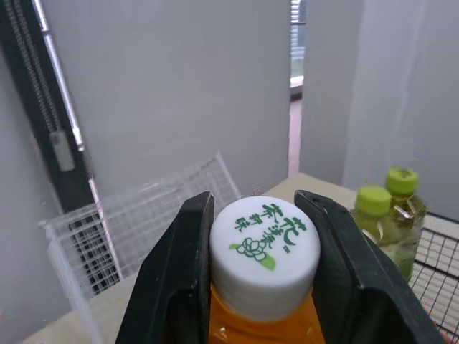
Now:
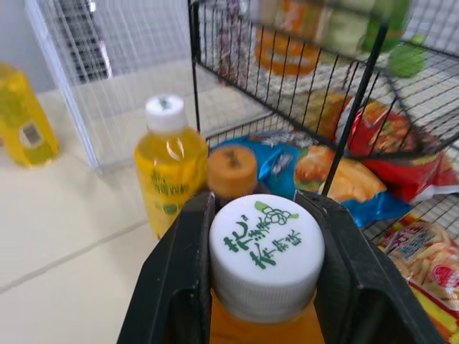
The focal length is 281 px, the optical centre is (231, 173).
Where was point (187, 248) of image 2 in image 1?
on the gripper
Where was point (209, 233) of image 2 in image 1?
on the gripper
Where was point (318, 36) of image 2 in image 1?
hidden
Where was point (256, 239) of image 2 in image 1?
moved
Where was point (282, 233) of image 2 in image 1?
moved
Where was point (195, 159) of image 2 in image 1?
out of view
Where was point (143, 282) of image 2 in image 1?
on the gripper
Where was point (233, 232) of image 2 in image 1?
moved
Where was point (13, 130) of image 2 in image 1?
out of view
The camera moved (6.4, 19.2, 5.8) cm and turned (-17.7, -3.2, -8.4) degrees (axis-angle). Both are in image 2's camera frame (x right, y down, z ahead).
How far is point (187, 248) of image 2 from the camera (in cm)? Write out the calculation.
Same point in image 1: it moves with the camera, so can't triangulate
Depth ≈ 6.5 cm
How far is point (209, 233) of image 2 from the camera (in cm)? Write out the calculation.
Same point in image 1: it moves with the camera, so can't triangulate
Depth ≈ 7.8 cm
